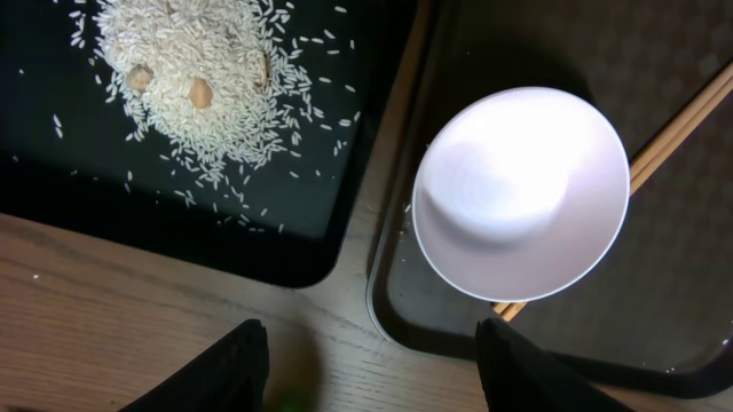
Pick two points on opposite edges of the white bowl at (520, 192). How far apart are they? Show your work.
Real size ≈ 12.1 cm
Edges: (440, 275), (601, 114)
Apparent size = √((601 − 440)² + (275 − 114)²) = 228 px
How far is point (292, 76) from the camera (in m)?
0.223
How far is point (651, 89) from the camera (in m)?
0.233
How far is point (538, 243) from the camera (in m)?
0.239
